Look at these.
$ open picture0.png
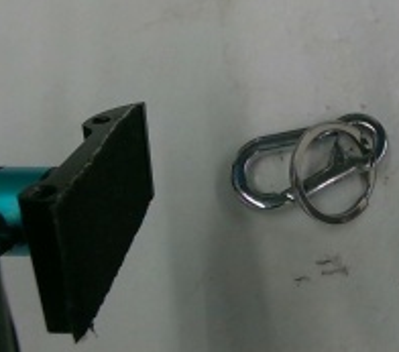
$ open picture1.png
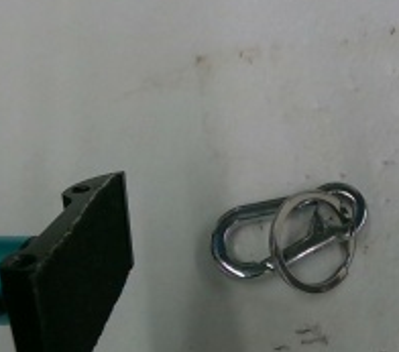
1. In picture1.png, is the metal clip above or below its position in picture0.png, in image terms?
below
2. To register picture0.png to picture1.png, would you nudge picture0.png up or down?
down
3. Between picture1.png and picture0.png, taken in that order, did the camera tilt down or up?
down
